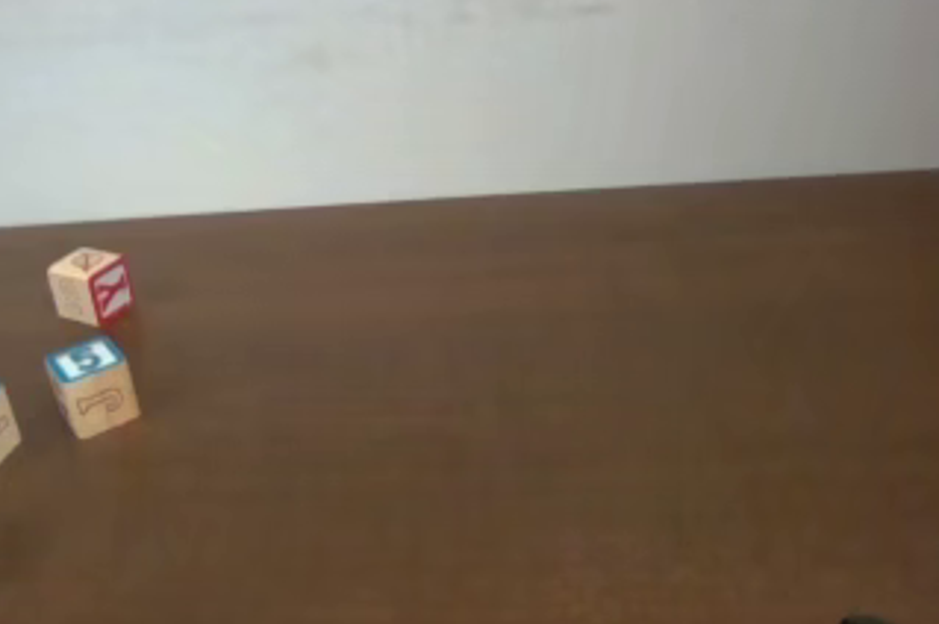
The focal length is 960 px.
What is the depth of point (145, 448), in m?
0.42
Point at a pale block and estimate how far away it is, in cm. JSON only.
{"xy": [92, 387], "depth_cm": 42.5}
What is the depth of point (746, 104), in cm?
58.2
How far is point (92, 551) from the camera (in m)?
0.37
